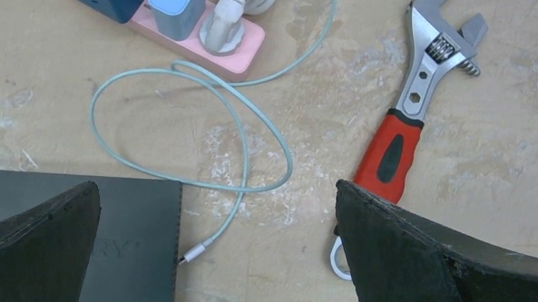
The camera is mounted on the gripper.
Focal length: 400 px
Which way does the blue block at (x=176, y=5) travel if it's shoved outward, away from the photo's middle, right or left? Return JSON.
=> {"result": "left"}
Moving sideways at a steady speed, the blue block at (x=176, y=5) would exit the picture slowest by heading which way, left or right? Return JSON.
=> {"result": "right"}
